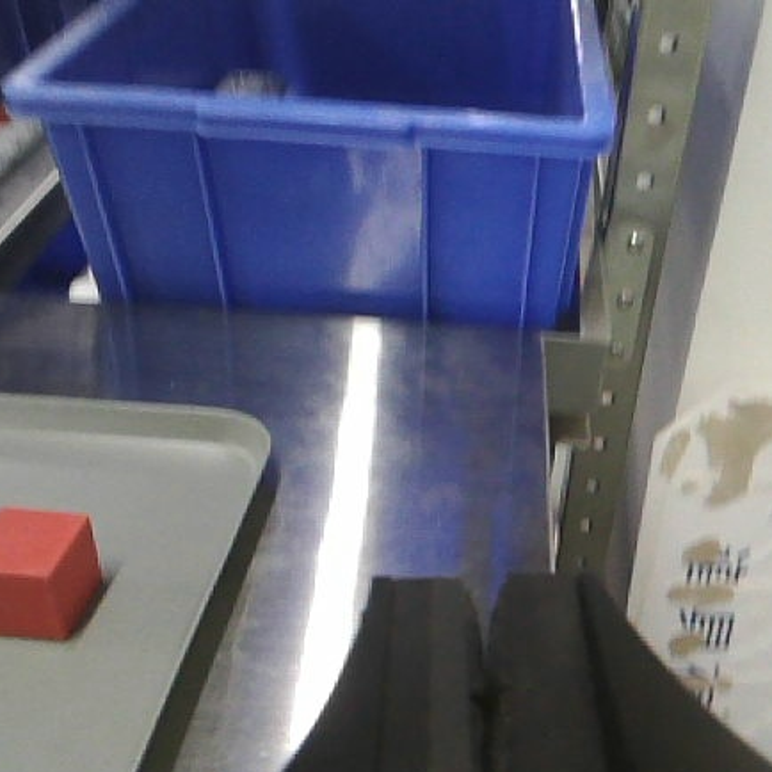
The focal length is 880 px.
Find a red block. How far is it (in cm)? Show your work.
Position in the image: (27, 573)
Edges: (24, 635), (34, 511)
Size in the image = √((34 − 24)² + (635 − 511)²) = 124 px
Actual size ≈ 4.6 cm
Depth = focal length × actual size ÷ size in the image = 880 × 4.6 ÷ 124 = 32.6 cm
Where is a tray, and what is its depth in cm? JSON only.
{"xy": [31, 728], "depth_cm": 30.7}
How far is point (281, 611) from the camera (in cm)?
36.0
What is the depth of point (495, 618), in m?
0.104
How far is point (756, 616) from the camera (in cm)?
97.0
